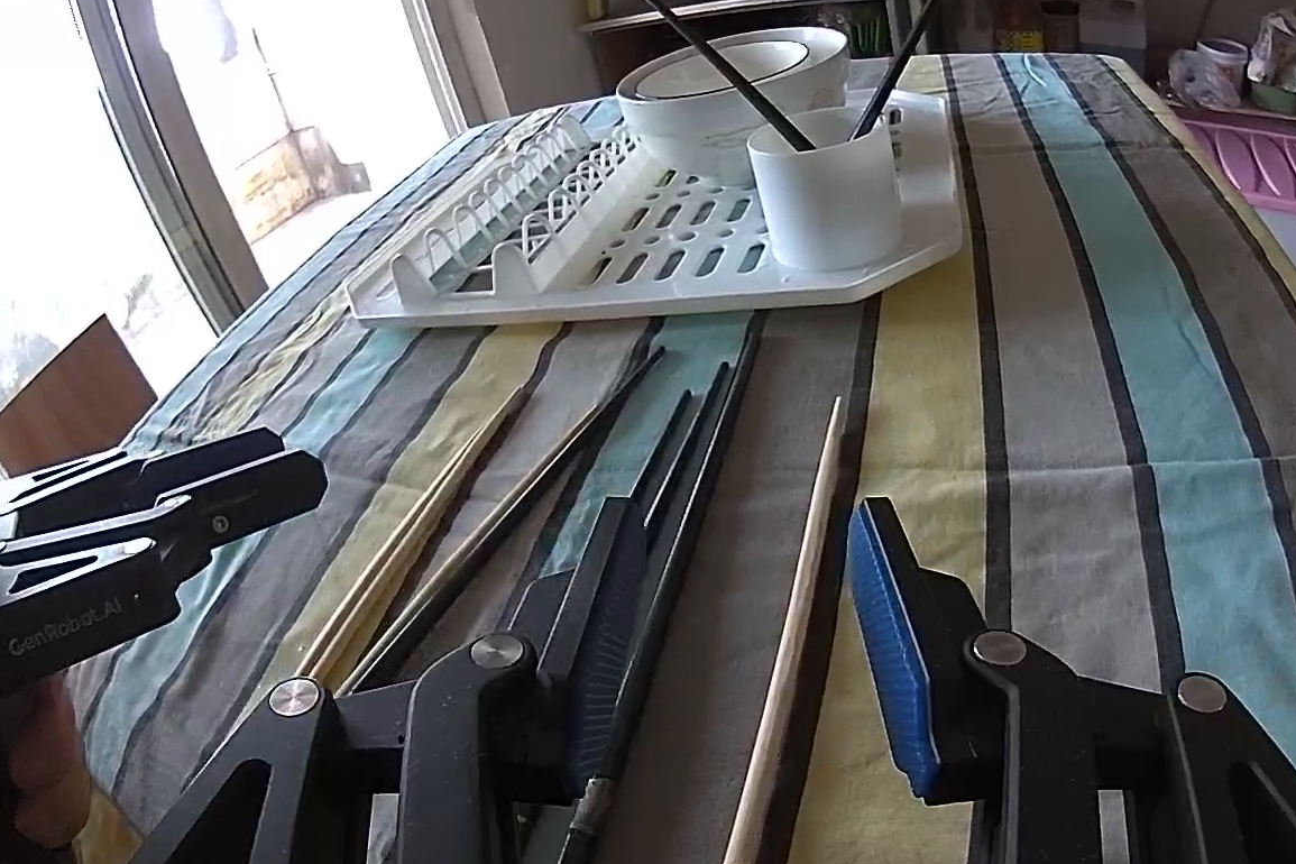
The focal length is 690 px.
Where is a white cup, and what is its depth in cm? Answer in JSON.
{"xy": [829, 202], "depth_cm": 30.0}
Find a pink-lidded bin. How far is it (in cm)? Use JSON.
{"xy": [1290, 177], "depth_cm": 101.4}
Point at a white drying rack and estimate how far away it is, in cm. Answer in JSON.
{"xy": [579, 222], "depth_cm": 41.1}
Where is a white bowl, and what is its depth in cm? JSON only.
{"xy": [691, 121], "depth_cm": 38.1}
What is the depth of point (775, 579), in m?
0.21
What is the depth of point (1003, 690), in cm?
6.9
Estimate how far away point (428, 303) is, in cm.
38.6
